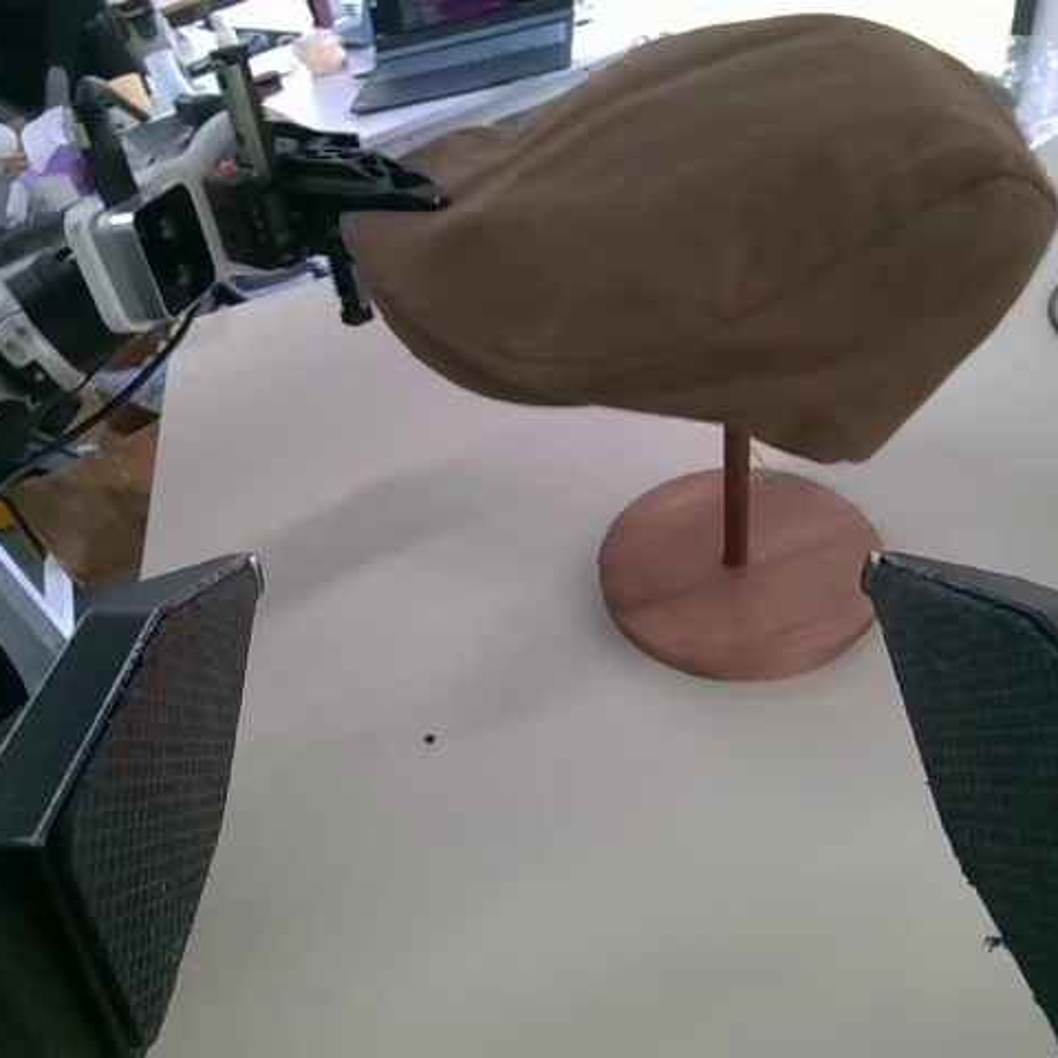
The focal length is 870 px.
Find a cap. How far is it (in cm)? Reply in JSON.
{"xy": [735, 221], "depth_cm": 28.8}
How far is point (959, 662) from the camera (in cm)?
8.5
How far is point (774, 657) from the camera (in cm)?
40.5
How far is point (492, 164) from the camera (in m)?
0.35
